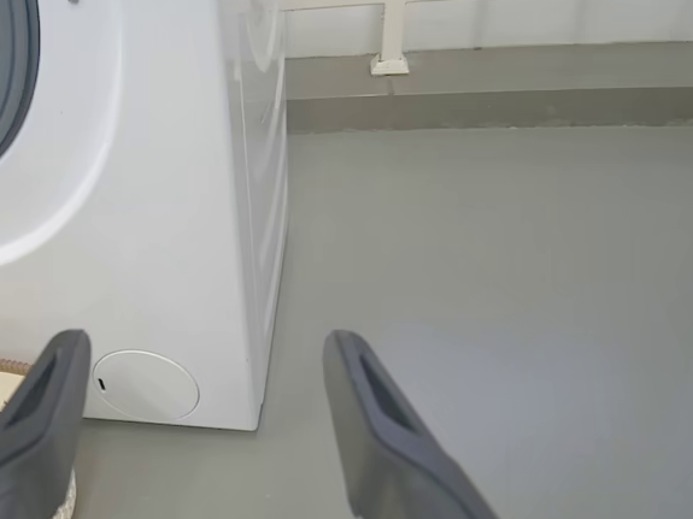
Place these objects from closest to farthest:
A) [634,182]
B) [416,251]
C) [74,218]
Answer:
[74,218] < [416,251] < [634,182]

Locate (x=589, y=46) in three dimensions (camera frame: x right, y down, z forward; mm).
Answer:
(458, -415, 1291)

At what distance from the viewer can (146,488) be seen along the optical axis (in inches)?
21.24

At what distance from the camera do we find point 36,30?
13.84 inches

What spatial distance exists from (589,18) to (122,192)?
1.121m

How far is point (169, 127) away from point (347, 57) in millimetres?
907

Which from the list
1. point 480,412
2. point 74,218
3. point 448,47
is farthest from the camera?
point 448,47

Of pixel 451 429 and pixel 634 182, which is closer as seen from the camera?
pixel 451 429

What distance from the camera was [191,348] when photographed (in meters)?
0.504

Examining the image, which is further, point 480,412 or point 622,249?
point 622,249

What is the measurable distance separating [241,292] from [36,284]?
0.177 metres

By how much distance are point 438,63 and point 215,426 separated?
0.901m

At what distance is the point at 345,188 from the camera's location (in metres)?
1.008

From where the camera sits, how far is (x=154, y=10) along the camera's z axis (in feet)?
1.087

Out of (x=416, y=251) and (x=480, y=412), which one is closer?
(x=480, y=412)

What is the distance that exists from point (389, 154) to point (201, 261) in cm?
71.7

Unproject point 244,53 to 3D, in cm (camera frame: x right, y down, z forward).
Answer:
(-7.0, -14.3, 40.5)

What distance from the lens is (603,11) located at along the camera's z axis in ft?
4.095

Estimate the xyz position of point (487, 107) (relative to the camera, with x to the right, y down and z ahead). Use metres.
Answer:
(0.245, -0.275, 1.166)

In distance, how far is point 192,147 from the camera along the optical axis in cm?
38.6

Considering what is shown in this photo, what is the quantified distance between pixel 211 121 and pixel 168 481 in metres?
0.360

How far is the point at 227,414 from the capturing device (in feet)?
1.839

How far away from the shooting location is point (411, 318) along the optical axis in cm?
75.4
